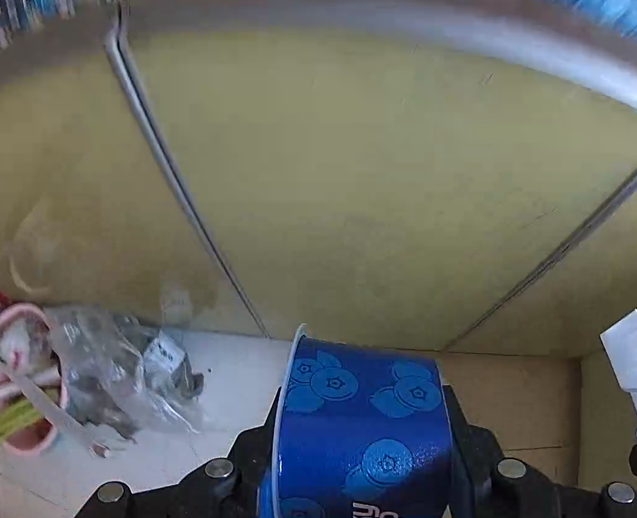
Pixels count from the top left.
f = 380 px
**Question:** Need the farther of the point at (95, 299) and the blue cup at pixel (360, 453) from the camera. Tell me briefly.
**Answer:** The point at (95, 299), by depth.

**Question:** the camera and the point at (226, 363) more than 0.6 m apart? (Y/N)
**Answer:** Y

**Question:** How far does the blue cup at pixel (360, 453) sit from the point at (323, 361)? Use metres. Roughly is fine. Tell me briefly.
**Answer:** I'd say 0.03 m.

